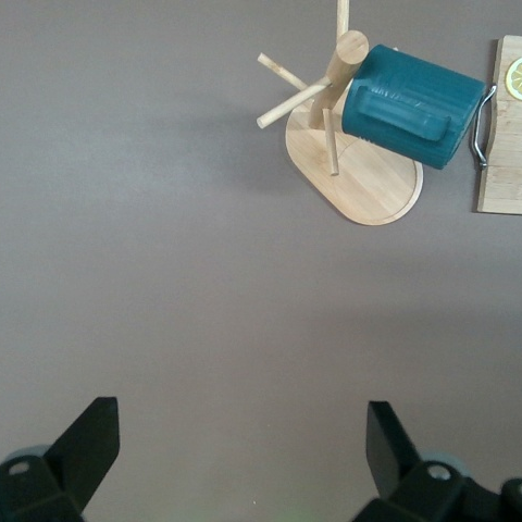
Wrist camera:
To land the fingertips on the teal cup, translate the gripper 12.0 cm to the right, 17.2 cm up and 17.8 cm forward.
